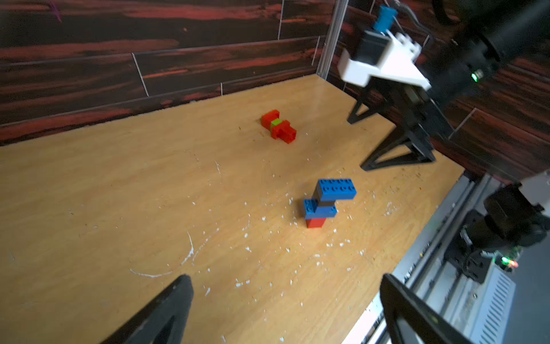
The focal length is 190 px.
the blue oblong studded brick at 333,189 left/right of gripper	right
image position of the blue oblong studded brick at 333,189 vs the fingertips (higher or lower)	higher
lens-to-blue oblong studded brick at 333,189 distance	333 mm
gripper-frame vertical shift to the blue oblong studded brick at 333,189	down by 85 mm
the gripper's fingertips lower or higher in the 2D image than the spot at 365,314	higher
